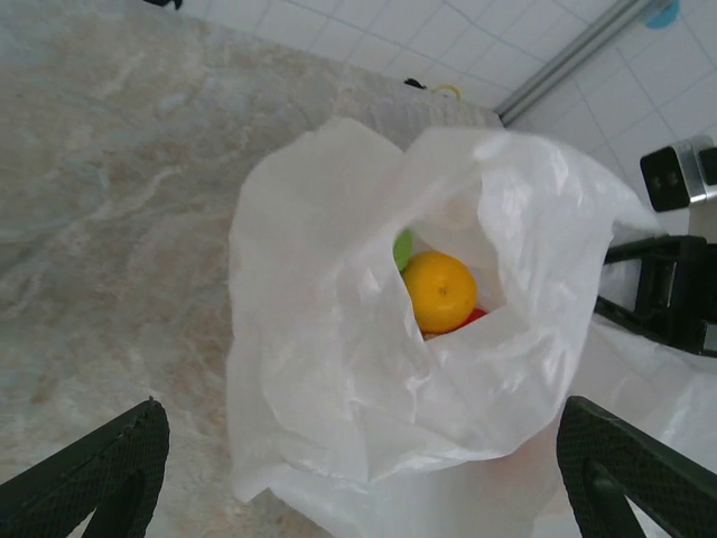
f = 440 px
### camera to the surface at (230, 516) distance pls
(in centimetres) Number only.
27.0

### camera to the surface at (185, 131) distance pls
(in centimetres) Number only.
38.2

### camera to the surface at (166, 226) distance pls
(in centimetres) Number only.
33.2

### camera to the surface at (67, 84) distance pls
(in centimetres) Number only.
33.7

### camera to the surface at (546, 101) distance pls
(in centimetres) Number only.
80.6

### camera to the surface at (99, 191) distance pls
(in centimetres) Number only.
31.4

